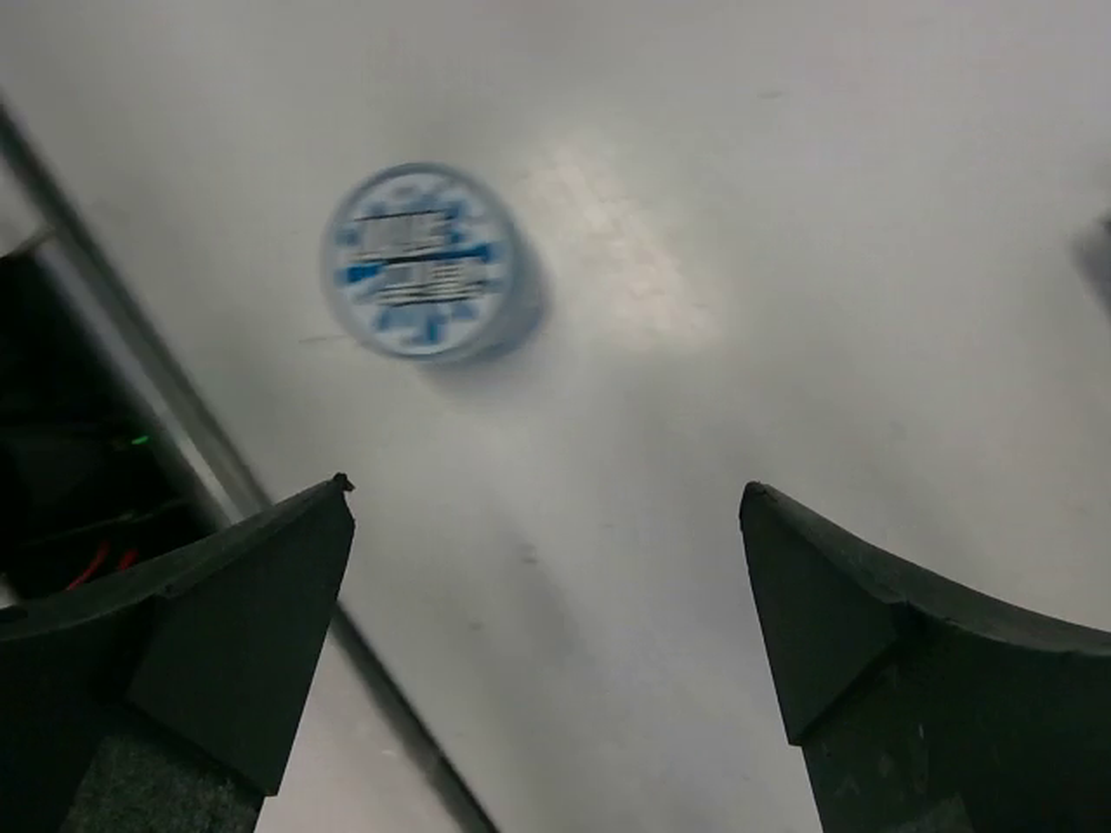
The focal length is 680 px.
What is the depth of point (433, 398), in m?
0.293
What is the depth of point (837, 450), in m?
0.276
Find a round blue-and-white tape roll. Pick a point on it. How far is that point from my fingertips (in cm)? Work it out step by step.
Where the fingertips would meet: pixel (544, 499), depth ~ 14.9 cm
Round blue-and-white tape roll: pixel (429, 282), depth ~ 21.9 cm
Ahead = object depth - fingertip depth = 21.9 - 14.9 = 7.0 cm
Right of the fingertips ~ -4.0 cm
Down from the fingertips ~ -6.1 cm
Distance = sqrt(ahead**2 + right**2 + down**2) = sqrt(7.0**2 + (-4.0)**2 + (-6.1)**2) = 10.1 cm
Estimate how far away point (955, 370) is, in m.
0.269
